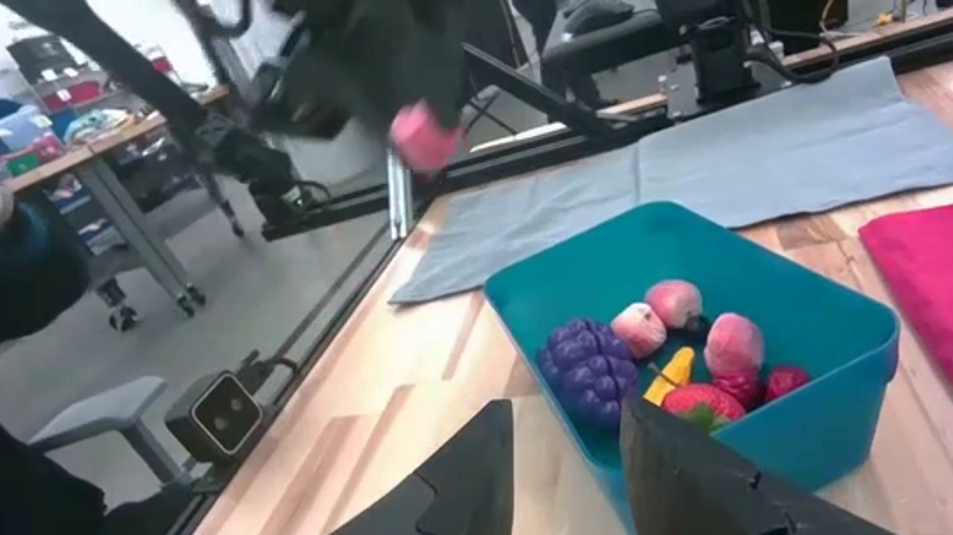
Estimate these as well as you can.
Please report the left/right offset of the produce at [639, 327] from the gripper. [centimetres] Just the number. Count right as positive. -> +5.9
How far must the end effector move forward until its tips are level with the produce at [639, 327] in centimetres? Just the number. -> 19.9
